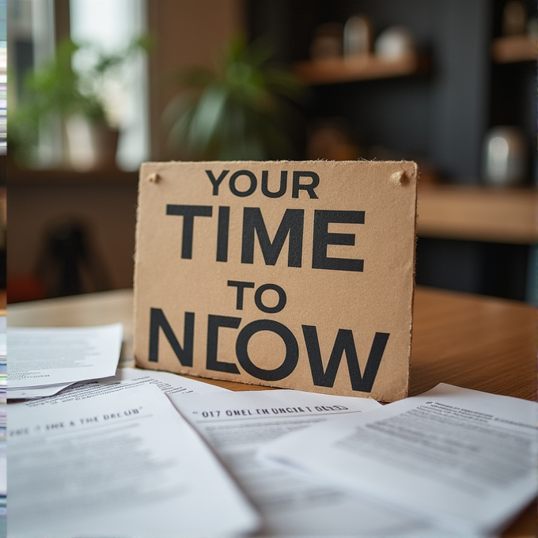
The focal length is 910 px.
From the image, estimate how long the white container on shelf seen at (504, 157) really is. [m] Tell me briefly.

Best guess, 0.16 m.

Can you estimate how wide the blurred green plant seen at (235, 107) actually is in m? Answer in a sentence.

That'd be about 0.39 m.

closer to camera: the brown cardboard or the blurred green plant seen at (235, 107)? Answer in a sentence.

I'd say the brown cardboard.

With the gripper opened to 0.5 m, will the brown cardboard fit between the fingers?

yes

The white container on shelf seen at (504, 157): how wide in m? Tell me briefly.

Around 0.11 m across.

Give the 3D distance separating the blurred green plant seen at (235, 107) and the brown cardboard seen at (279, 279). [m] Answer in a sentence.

I'd say 1.62 m.

